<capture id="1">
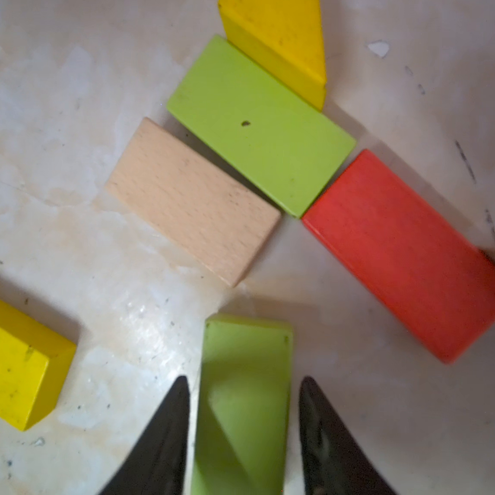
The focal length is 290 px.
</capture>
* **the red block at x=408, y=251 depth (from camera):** 4 inches
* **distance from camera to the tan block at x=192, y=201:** 4 inches
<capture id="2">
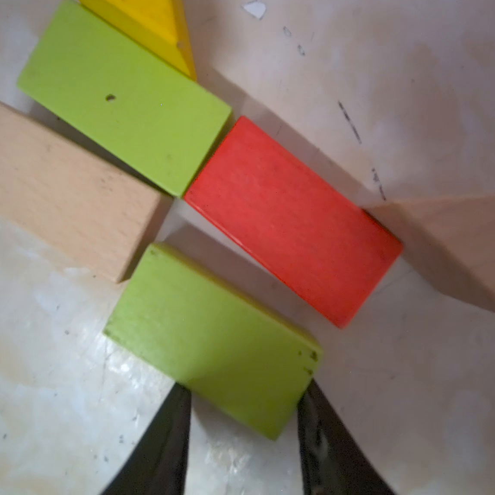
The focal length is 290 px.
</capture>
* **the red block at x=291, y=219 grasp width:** 1 inch
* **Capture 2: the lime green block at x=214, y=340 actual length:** 2 inches
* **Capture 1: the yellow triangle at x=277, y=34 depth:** 3 inches
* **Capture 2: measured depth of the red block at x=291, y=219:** 3 inches
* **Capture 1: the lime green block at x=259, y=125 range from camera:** 4 inches
